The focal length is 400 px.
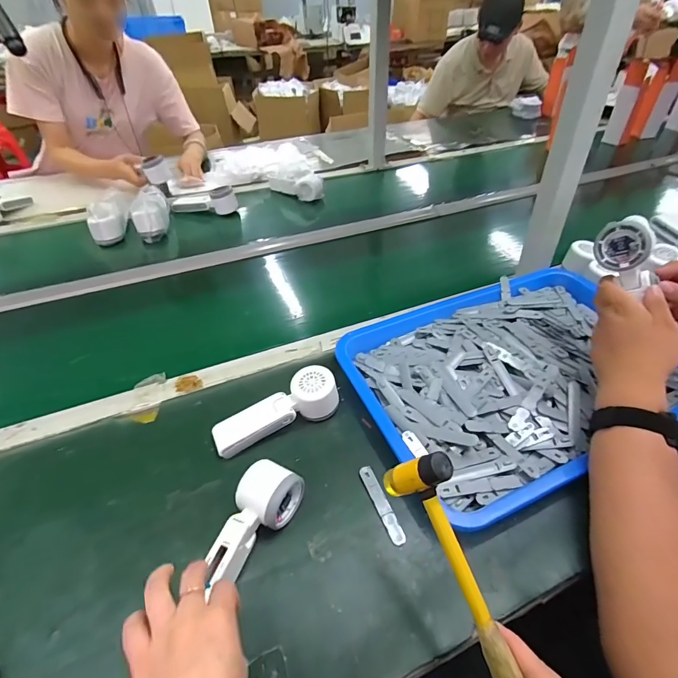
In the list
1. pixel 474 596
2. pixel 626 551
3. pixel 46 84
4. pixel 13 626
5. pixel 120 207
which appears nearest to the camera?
pixel 474 596

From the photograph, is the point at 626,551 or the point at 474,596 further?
the point at 626,551

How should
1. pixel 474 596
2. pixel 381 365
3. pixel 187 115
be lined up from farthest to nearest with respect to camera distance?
pixel 187 115 → pixel 381 365 → pixel 474 596

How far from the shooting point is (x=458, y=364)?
1.805 feet

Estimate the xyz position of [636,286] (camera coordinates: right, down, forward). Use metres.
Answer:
(0.365, -0.064, 0.476)

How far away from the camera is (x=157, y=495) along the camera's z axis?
47.7 centimetres

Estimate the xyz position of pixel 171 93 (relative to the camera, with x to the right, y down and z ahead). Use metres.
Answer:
(-0.536, -0.790, 1.326)

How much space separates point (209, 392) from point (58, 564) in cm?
24.5

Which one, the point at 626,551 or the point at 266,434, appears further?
the point at 266,434

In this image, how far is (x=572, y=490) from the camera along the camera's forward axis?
1.415ft

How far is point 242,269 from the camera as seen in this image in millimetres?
1710

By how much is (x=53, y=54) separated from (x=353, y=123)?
130.3 centimetres

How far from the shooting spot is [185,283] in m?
1.596

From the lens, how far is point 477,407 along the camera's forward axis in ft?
1.606

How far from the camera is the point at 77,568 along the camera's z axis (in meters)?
0.423

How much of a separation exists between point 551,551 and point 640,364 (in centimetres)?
22.2

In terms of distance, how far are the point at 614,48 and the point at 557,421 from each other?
1.588 ft

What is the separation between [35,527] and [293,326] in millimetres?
1552

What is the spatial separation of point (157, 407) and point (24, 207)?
2.997ft

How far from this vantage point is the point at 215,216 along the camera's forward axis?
106.0cm

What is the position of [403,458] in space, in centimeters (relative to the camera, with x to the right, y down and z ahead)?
(7.5, 13.8, 46.1)

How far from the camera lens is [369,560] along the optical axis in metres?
0.416

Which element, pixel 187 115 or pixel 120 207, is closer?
pixel 120 207
